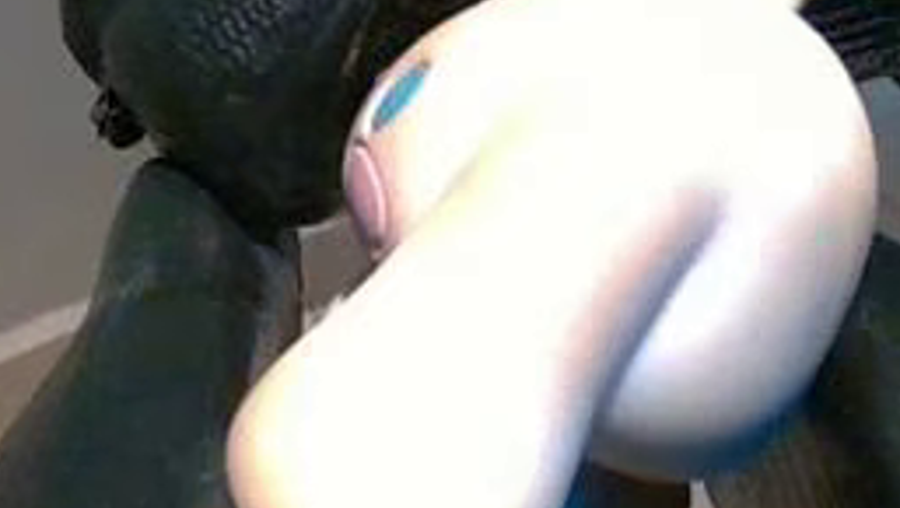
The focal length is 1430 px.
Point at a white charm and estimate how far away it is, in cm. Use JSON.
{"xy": [565, 296], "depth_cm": 6.5}
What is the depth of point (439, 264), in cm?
6.6
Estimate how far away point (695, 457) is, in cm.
7.2
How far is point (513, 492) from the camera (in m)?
0.06
